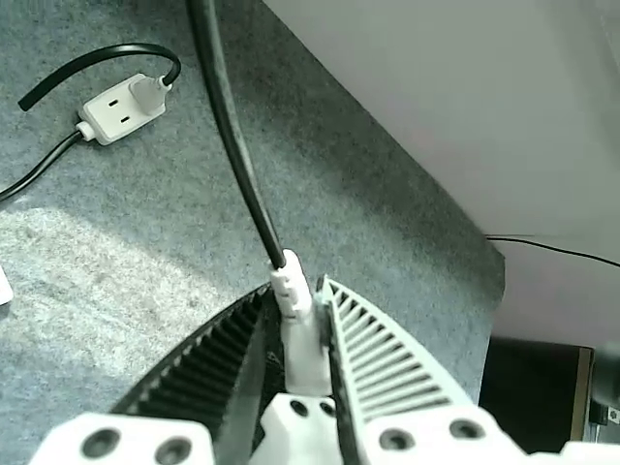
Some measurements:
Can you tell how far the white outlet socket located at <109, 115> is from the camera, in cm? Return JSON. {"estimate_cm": 28.9}
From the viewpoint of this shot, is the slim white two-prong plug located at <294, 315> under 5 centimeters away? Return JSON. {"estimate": false}
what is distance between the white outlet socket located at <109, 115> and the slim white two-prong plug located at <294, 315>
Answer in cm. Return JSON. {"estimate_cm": 23.3}
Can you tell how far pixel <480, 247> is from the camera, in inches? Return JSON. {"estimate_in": 25.6}
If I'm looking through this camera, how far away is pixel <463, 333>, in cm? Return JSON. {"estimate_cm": 60.2}
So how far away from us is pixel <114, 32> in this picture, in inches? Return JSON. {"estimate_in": 12.3}
